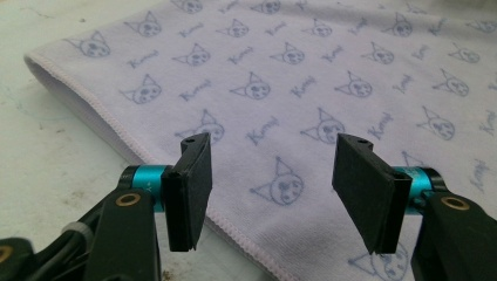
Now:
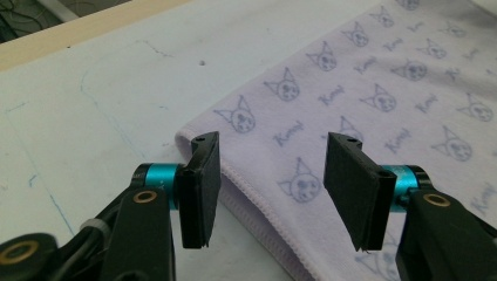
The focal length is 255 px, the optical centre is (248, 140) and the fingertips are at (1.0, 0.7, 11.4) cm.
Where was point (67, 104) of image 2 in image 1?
out of view
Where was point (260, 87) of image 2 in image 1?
[121, 26]
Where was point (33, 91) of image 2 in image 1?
out of view
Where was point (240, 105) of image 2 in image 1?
[94, 37]
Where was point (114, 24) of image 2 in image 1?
out of view
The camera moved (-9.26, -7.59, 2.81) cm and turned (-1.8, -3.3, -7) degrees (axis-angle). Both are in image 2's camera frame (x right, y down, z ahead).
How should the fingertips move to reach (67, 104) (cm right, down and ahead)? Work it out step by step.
In image 1: out of view, so can't triangulate
Estimated depth: about 19.2 cm
Right of the camera: about -13.8 cm
Down from the camera: about -2.7 cm
Offset = (right, down, depth) - fingertips = (-13.8, -2.7, 19.2) - (1.0, 0.7, 11.4) = (-14.8, -3.4, 7.8) cm
Would the fingertips close on that exact spot? no
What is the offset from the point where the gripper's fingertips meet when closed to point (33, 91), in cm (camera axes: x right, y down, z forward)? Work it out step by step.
In image 1: out of view, so can't triangulate
Estimated depth: about 19.8 cm
Right of the camera: about -16.9 cm
Down from the camera: about -3.8 cm
Offset = (right, down, depth) - fingertips = (-16.9, -3.8, 19.8) - (1.0, 0.7, 11.4) = (-17.9, -4.5, 8.4) cm
Would the fingertips close on that exact spot? no
